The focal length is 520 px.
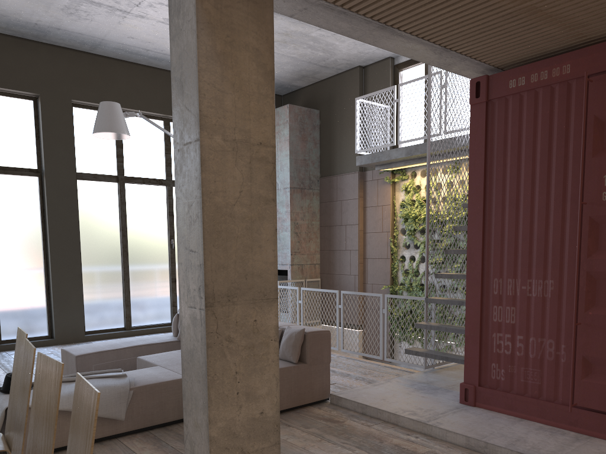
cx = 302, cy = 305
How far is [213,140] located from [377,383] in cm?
378

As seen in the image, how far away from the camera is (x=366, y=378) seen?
6617 mm

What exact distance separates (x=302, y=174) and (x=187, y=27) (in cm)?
793

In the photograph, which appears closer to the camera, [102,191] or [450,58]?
[450,58]

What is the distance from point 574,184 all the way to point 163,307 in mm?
8202

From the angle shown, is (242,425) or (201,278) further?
(242,425)

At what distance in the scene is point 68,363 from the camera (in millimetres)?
6398

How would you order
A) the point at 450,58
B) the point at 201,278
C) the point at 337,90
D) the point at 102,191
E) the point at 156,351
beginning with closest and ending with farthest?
1. the point at 201,278
2. the point at 450,58
3. the point at 156,351
4. the point at 102,191
5. the point at 337,90

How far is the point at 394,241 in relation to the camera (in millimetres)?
9846

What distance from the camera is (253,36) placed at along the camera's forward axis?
306cm

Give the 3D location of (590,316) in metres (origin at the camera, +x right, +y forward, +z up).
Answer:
(2.30, 4.15, -0.09)

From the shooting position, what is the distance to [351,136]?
1021cm

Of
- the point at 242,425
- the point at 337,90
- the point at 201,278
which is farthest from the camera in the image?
the point at 337,90

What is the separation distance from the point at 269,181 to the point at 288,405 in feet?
8.85

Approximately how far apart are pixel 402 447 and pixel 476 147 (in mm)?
2814

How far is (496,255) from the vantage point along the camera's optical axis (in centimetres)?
478

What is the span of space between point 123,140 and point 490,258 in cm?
765

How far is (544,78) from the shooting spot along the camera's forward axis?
4.30 m

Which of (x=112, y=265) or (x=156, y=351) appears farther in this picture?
(x=112, y=265)

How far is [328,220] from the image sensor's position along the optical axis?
10881mm

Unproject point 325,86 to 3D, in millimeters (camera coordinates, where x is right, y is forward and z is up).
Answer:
(457, 10678, 4513)

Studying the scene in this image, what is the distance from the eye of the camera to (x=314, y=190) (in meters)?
11.0

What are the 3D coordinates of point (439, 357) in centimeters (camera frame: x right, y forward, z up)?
(153, 580, -59)
